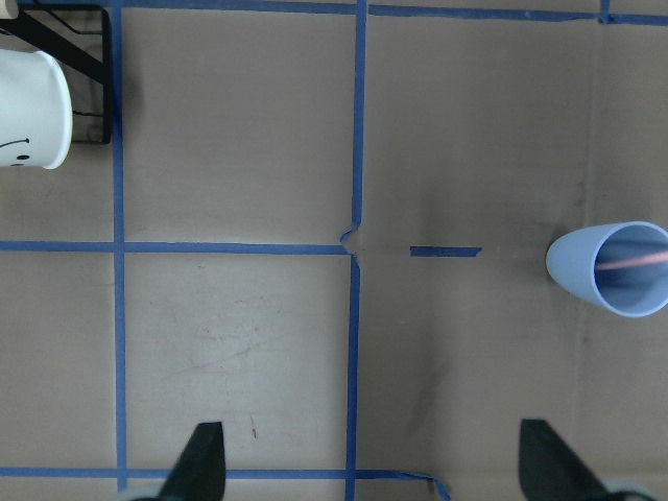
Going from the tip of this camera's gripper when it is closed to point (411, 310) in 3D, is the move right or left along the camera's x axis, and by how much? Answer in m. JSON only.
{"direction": "right", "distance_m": 0.064}

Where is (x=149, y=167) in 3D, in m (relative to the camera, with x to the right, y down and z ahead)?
(-0.189, -0.082, 0.483)

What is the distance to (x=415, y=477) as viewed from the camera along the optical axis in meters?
0.515

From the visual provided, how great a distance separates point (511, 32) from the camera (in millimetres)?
483

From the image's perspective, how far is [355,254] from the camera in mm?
496

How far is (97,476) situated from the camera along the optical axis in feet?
1.658

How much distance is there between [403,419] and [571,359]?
0.189 meters

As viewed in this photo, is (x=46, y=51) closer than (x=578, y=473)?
No

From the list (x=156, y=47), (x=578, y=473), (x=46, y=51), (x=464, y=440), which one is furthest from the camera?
(x=464, y=440)

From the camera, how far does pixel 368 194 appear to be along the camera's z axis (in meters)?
0.491

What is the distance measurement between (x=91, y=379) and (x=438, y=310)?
366 mm

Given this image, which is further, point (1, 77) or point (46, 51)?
point (46, 51)

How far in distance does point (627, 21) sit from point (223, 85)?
412mm

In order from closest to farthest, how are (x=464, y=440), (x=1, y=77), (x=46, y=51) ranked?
1. (x=1, y=77)
2. (x=46, y=51)
3. (x=464, y=440)

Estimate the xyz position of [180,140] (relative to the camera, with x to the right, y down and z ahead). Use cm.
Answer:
(-15.8, -10.9, 48.2)

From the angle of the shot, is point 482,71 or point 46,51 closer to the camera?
point 46,51

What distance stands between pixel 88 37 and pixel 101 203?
161 mm

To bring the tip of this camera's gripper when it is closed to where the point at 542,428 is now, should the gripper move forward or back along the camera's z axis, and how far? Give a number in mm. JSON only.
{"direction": "back", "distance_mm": 25}

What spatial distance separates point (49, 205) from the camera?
483 millimetres

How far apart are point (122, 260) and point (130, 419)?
166 mm

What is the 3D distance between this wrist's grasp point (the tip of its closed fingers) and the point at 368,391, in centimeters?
35.9

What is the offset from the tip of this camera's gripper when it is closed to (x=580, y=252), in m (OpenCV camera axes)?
(0.201, -0.057, 0.263)

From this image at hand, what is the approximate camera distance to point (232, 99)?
48.0cm

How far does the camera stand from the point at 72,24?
18.32 inches

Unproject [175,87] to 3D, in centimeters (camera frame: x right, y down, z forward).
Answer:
(-16.1, -16.1, 47.7)

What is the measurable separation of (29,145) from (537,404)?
52.9 centimetres

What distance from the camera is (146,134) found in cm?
48.0
